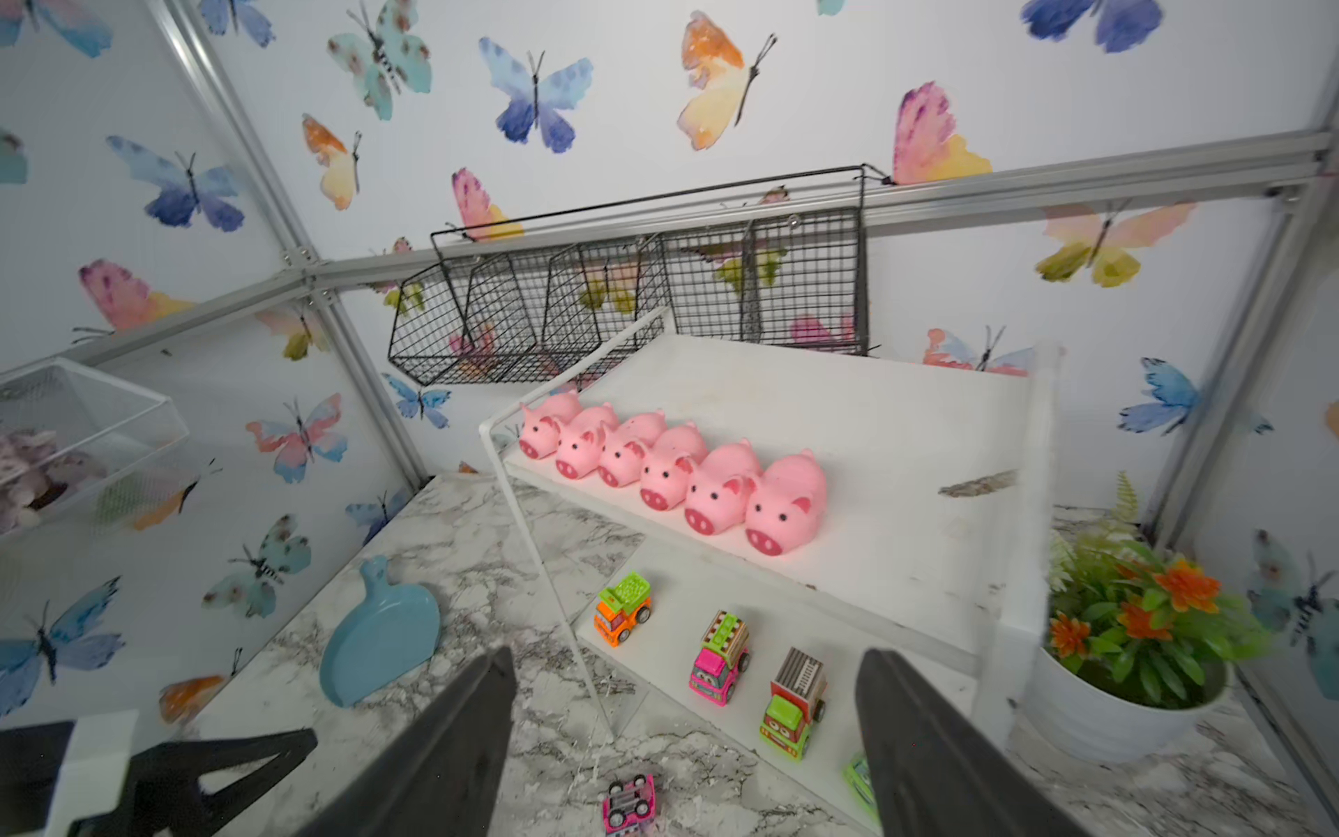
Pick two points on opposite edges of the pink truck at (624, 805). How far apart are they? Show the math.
Real span ~ 5.2 cm
Edge pixels: (602, 806), (656, 804)
Span in the image = sqrt((656 - 602)**2 + (806 - 804)**2) = 54 px
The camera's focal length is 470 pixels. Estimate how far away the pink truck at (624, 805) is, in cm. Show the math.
Distance from the camera = focal length * real span / span in the image = 470 * 5.2 / 54 = 45.3 cm
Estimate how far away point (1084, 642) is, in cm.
36.0
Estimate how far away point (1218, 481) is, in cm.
50.0
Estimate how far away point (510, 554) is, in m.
0.723
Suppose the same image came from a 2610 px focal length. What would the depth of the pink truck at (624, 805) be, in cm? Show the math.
Distance from the camera = focal length * real span / span in the image = 2610 * 5.2 / 54 = 251.3 cm
